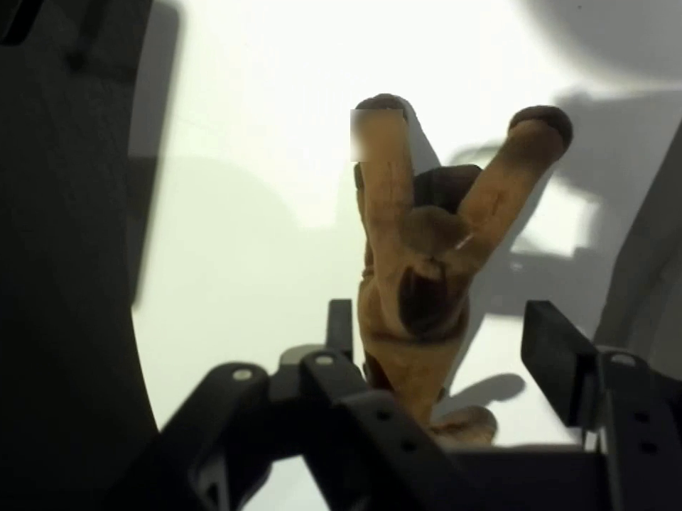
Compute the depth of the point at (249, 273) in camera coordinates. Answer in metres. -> 0.358
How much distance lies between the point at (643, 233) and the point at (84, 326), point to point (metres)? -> 1.505
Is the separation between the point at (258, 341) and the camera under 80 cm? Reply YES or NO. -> YES
